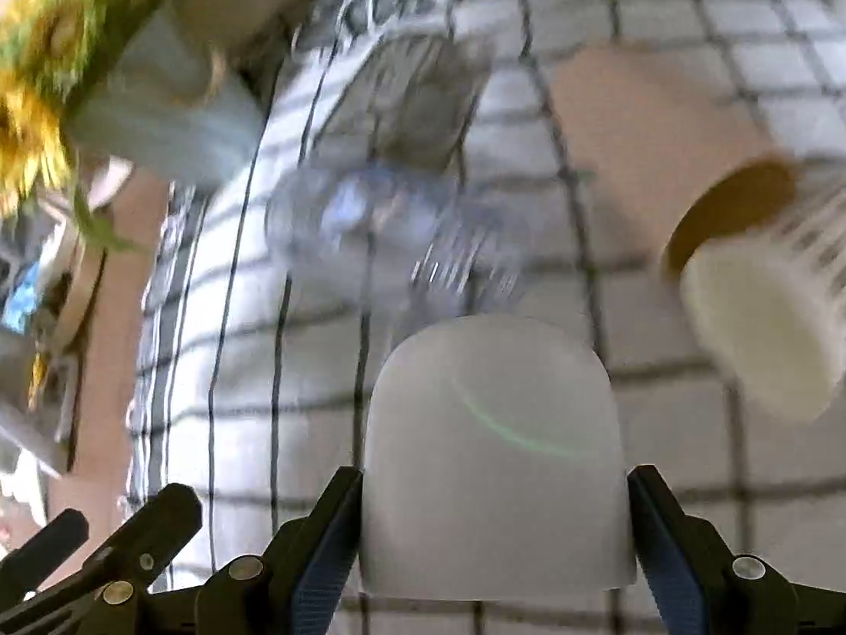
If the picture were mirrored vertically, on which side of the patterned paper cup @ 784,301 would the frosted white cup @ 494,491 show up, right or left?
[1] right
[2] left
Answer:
[2] left
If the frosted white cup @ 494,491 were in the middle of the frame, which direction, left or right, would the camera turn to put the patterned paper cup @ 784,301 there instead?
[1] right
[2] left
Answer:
[1] right
